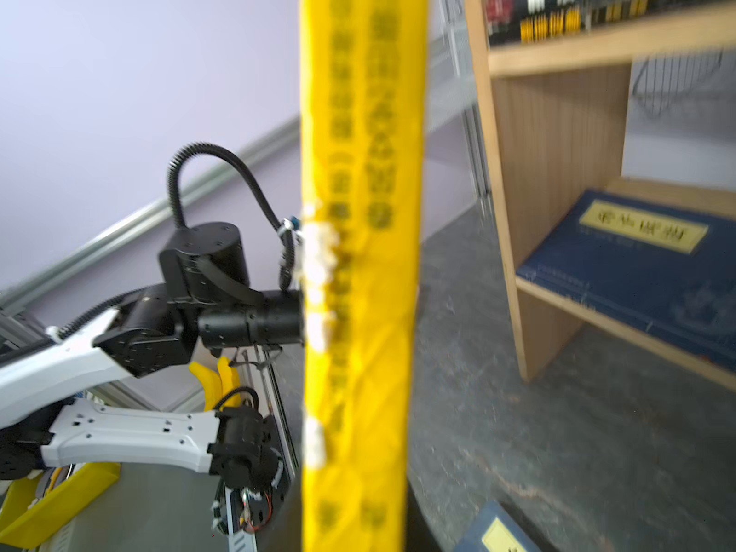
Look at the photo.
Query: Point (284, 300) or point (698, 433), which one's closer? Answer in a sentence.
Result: From the camera's viewpoint, the closer of point (698, 433) and point (284, 300) is point (284, 300).
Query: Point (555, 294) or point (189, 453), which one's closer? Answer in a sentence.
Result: From the camera's viewpoint, the closer of point (189, 453) and point (555, 294) is point (555, 294).
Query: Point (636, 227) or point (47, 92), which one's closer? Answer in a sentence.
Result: From the camera's viewpoint, the closer of point (47, 92) and point (636, 227) is point (636, 227).
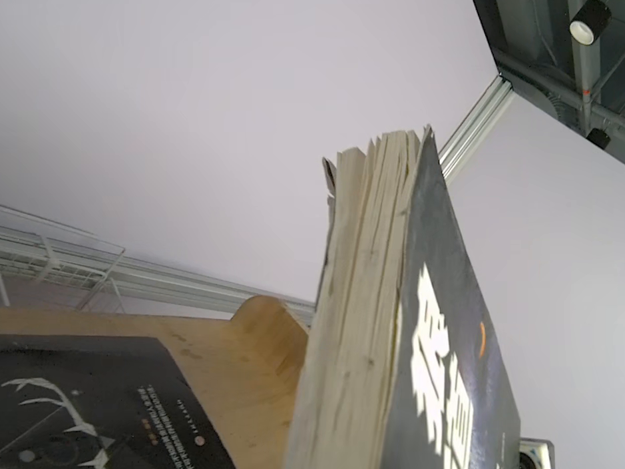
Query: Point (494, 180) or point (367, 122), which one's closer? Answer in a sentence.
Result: From the camera's viewpoint, the closer of point (367, 122) and point (494, 180) is point (367, 122).
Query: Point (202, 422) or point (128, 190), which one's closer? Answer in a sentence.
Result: From the camera's viewpoint, the closer of point (128, 190) and point (202, 422) is point (202, 422).
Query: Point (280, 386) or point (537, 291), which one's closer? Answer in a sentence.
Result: From the camera's viewpoint, the closer of point (537, 291) and point (280, 386) is point (280, 386).
